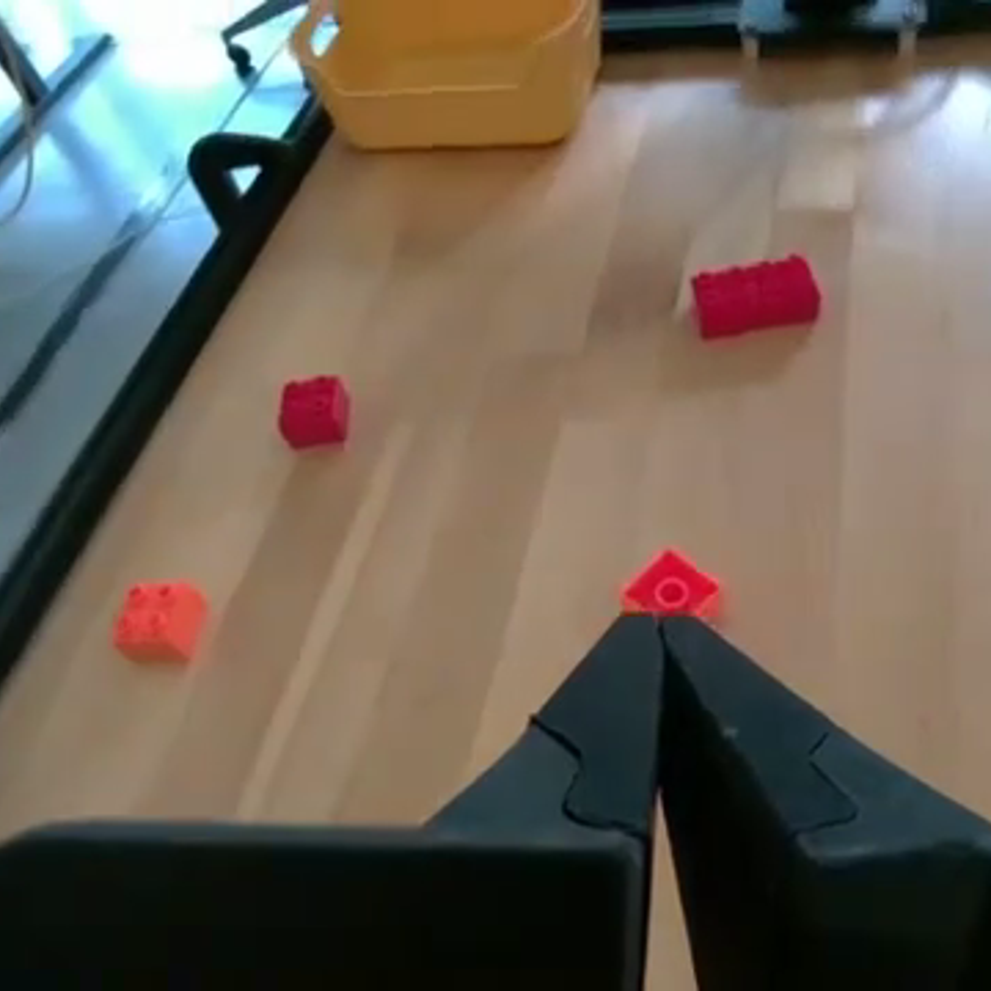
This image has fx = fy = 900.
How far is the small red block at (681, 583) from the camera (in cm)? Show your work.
True size ≈ 3.8 cm
Edges: (633, 578), (720, 588)
Apparent size = √((720 - 633)² + (588 - 578)²) = 88 px
Depth = focal length × true size / apparent size = 900 × 3.8 / 88 = 38.9 cm
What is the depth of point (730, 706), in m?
0.079
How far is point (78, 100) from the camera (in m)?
2.953
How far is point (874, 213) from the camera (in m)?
0.528
